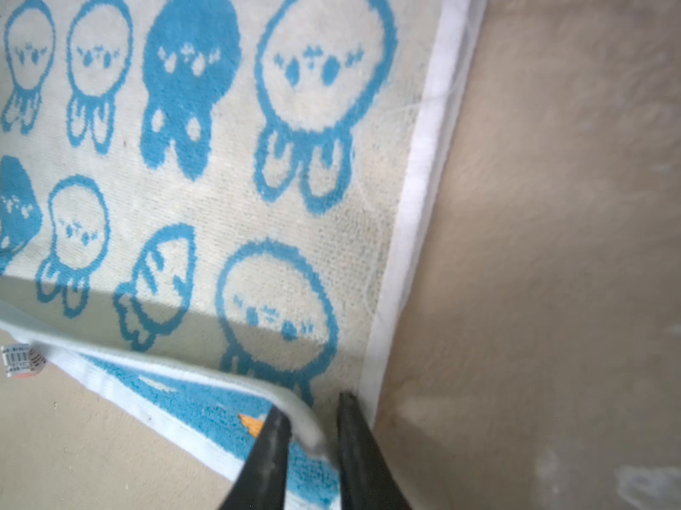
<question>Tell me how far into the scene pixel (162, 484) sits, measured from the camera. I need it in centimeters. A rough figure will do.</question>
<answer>13 cm</answer>
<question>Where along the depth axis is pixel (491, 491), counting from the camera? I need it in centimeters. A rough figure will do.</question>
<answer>9 cm</answer>
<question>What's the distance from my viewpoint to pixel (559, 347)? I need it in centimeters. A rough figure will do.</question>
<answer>8 cm</answer>
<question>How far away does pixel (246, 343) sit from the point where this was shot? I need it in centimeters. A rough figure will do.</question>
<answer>10 cm</answer>
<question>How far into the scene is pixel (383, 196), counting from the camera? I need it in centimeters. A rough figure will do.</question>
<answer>9 cm</answer>
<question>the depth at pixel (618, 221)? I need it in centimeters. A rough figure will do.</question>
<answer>8 cm</answer>
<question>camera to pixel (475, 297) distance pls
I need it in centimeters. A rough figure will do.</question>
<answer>9 cm</answer>
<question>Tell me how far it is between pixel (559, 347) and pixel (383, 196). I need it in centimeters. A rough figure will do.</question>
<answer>6 cm</answer>
